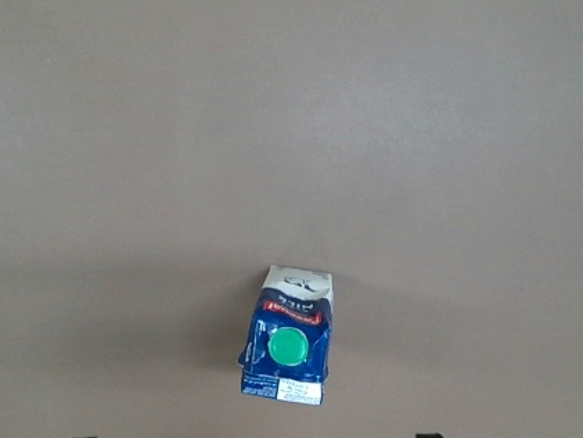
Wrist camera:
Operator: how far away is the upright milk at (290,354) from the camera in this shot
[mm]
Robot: Roughly 446 mm
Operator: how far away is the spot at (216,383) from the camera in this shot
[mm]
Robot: Roughly 665 mm
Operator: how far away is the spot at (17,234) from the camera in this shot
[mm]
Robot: Roughly 656 mm
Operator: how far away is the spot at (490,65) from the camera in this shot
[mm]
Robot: Roughly 627 mm
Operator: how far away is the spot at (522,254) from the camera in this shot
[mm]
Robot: Roughly 644 mm
